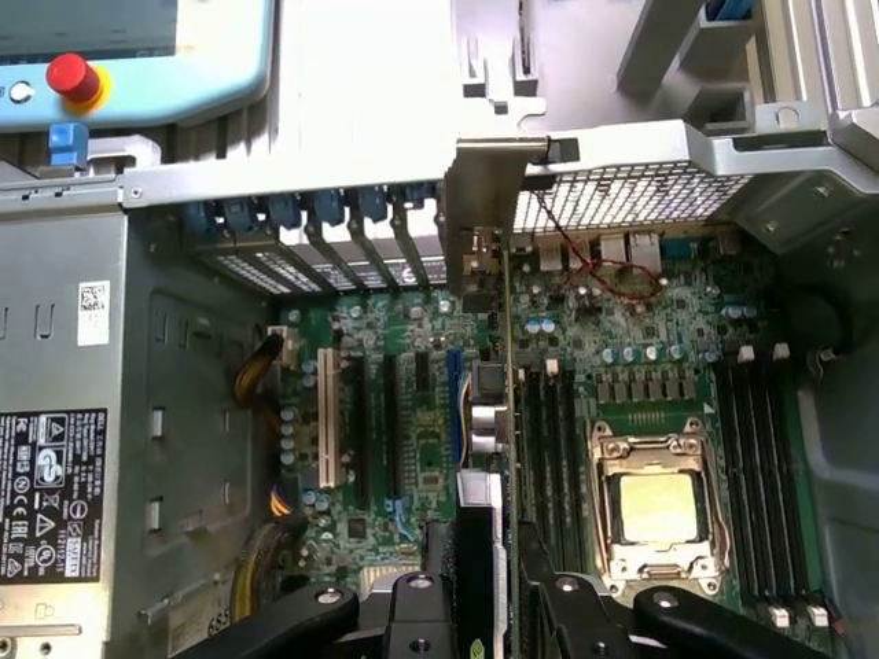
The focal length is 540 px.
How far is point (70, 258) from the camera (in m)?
0.219
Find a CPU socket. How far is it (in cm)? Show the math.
Location: (661, 529)
Edges: (595, 512), (719, 504)
Span in the image = √((719 - 595)² + (512 - 504)²) = 124 px
True span ≈ 7.3 cm
Depth = focal length × true span / span in the image = 540 × 7.3 / 124 = 31.8 cm
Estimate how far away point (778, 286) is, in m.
0.338
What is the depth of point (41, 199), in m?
0.219
